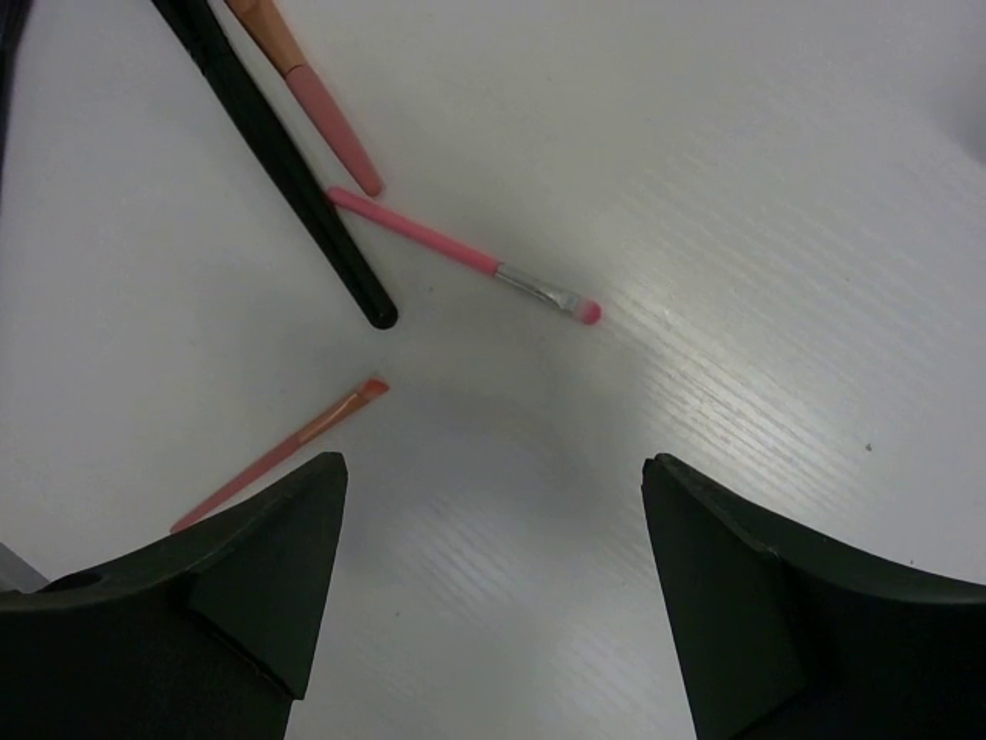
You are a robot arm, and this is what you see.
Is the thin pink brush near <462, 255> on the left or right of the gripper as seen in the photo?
left
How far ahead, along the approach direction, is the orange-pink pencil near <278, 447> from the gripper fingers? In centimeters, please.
4.9 cm
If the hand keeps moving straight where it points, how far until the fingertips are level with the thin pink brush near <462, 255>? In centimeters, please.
8.9 cm
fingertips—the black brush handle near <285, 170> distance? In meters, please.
0.131 m
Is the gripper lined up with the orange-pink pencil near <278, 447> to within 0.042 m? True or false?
false
